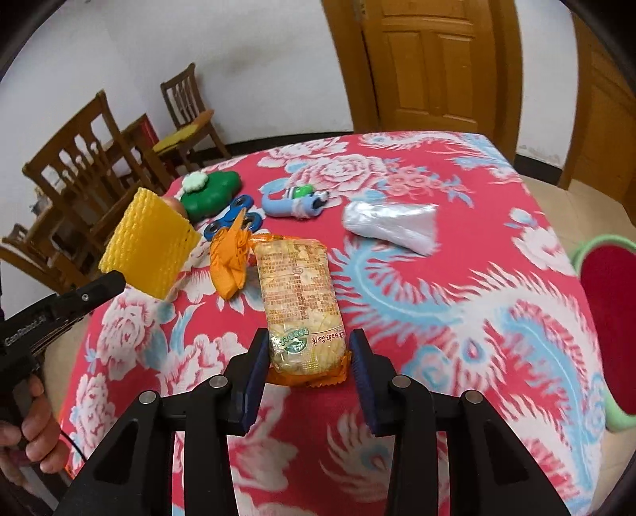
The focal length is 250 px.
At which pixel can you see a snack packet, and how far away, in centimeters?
[298,294], 12.7 centimeters

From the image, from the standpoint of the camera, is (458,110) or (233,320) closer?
(233,320)

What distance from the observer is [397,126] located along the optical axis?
53.74 inches

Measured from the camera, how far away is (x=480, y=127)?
3.408 feet

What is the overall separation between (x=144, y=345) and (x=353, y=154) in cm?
32.8

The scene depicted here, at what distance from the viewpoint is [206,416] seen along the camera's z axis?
5.9 centimetres

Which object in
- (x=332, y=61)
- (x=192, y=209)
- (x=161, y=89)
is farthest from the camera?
(x=161, y=89)

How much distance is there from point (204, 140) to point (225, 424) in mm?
2241

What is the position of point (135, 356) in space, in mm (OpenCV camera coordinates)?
(-174, 83, 186)

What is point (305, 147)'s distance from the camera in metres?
0.34

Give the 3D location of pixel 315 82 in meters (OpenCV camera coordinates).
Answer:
(0.019, -1.094, 1.114)

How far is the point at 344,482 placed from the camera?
0.316 feet

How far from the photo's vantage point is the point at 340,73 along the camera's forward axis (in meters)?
1.01

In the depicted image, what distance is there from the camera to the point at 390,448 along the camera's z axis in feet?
0.34

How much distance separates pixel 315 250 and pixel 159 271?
0.14 meters

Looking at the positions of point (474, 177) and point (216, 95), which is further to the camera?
point (216, 95)

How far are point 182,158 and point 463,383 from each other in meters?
1.70

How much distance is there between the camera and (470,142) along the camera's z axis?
25.9 centimetres
